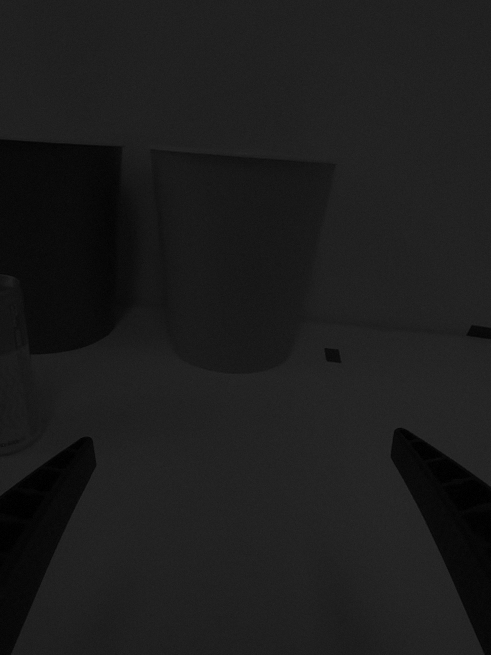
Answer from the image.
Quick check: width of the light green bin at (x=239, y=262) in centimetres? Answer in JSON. {"estimate_cm": 16.9}
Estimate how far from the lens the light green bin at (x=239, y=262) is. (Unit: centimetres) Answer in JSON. {"estimate_cm": 39.5}
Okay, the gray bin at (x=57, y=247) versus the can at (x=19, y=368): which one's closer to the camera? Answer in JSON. {"estimate": "can"}
